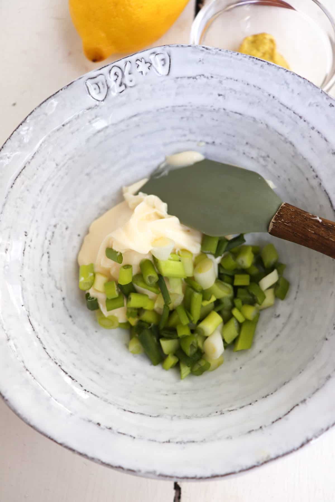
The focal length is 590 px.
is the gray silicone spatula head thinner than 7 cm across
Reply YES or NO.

YES

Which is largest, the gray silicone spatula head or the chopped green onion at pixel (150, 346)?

the gray silicone spatula head

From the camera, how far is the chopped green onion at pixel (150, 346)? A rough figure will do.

30 cm

